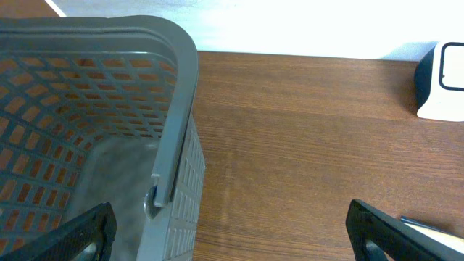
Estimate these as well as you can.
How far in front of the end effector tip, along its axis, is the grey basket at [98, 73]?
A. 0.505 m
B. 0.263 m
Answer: B
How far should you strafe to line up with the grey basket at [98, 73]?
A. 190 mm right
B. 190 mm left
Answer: B
